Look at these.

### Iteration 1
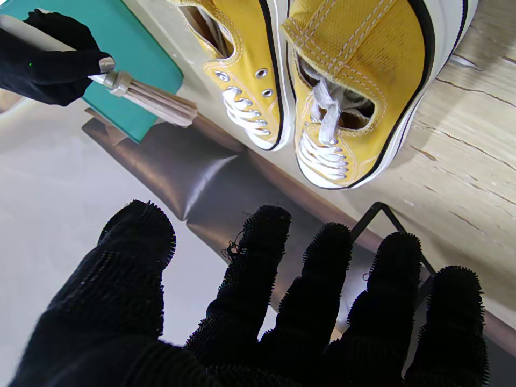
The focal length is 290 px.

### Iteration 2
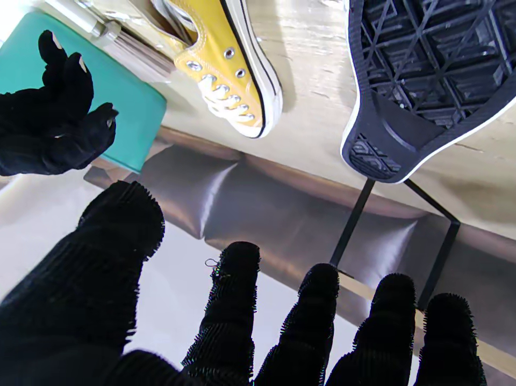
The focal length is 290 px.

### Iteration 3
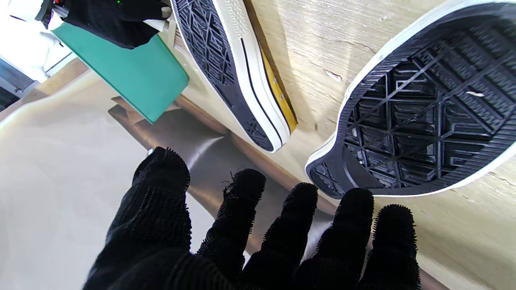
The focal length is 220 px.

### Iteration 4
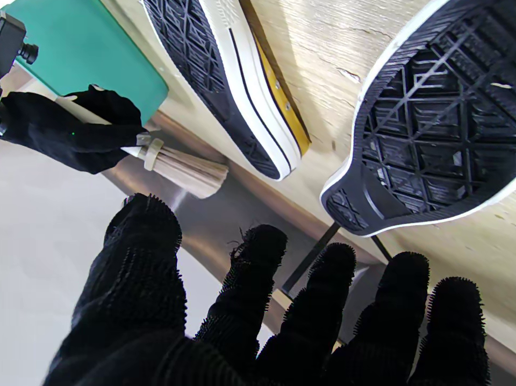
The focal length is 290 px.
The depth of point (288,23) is 215 millimeters.
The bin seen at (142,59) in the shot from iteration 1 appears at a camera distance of 473 millimeters.
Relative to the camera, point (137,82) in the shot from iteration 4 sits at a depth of 517 millimeters.
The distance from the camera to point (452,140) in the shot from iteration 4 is 127 millimeters.
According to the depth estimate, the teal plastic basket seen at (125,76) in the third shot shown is 446 millimeters from the camera.
